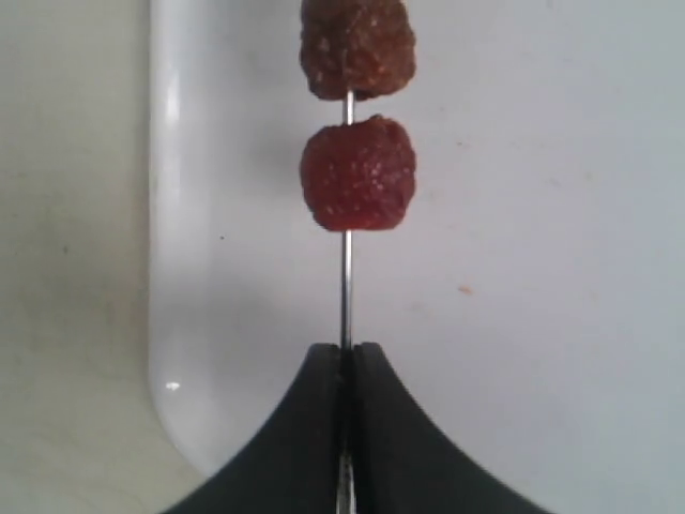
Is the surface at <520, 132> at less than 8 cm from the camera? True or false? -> false
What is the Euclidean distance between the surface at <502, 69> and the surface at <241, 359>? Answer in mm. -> 117 mm
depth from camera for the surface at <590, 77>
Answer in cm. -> 11.9 cm
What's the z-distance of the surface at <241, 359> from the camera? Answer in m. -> 0.174 m
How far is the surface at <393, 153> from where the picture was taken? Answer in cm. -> 10.0 cm
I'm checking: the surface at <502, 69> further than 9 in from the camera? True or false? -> false
